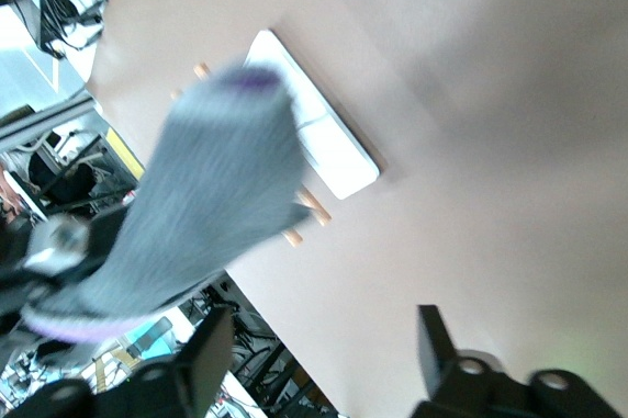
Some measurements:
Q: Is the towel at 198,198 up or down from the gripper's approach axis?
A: up
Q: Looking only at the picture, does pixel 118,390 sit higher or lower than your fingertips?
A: lower
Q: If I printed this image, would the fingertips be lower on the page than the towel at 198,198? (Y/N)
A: Y
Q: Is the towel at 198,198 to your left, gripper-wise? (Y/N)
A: Y
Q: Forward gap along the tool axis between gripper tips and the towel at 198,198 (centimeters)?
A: 2.2 cm
